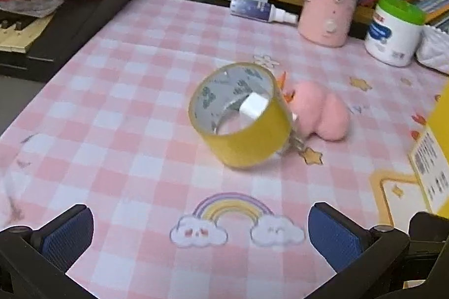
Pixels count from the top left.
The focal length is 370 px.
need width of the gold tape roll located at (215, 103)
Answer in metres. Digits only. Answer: 0.074
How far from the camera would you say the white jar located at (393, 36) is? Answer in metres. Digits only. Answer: 0.533
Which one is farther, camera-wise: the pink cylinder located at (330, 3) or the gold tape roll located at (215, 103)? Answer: pink cylinder
